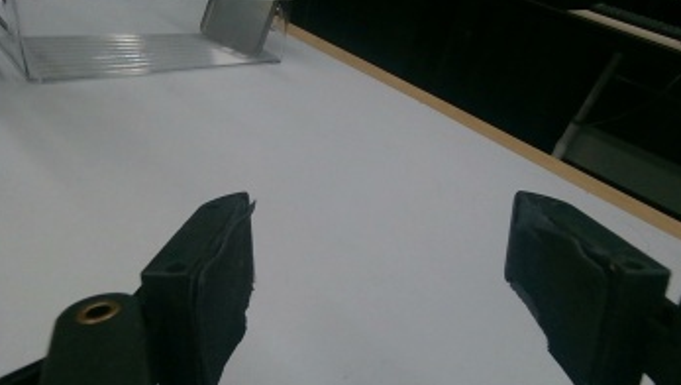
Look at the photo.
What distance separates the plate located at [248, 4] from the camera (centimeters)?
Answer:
Estimated at 42.7 centimeters.
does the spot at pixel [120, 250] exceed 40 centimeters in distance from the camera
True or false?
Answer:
false
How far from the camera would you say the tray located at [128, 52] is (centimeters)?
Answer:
Maybe 37.6 centimeters.
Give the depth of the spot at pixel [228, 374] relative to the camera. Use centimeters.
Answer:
It's roughly 17.7 centimeters from the lens.
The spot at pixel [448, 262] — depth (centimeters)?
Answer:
I'd say 26.9 centimeters.
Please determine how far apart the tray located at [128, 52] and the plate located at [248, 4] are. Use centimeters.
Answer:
My estimate is 12.5 centimeters.
